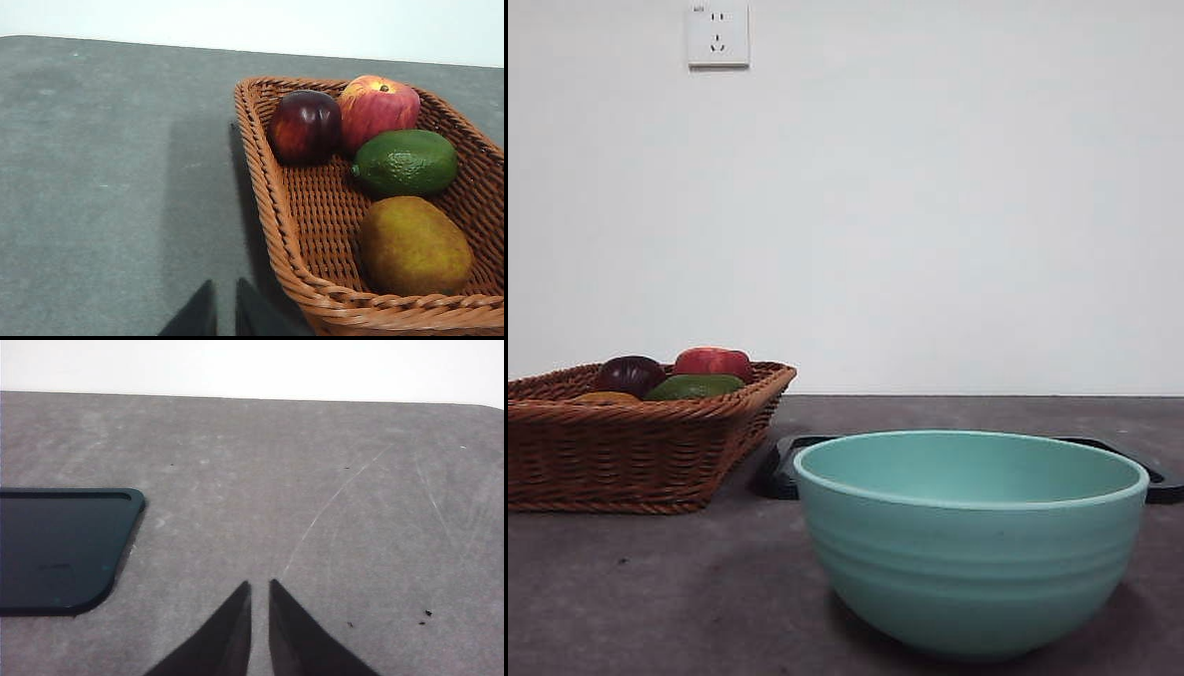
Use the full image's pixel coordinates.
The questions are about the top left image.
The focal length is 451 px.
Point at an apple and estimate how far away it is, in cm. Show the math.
Pixel: (379, 111)
Endpoints: (340, 121), (414, 90)
Span in the image = sqrt((414 - 340)^2 + (121 - 90)^2) = 80 px
Physical span ≈ 6.7 cm
Depth = focal length * physical span / span in the image = 451 * 6.7 / 80 = 37.8 cm
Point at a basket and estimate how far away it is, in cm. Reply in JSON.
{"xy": [299, 273], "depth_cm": 20.7}
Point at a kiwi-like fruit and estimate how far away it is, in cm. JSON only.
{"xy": [413, 247], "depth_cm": 25.3}
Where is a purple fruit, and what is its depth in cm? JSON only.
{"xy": [305, 128], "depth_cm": 36.7}
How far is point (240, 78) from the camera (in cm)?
60.6
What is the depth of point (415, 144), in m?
0.341
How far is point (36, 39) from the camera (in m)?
0.670
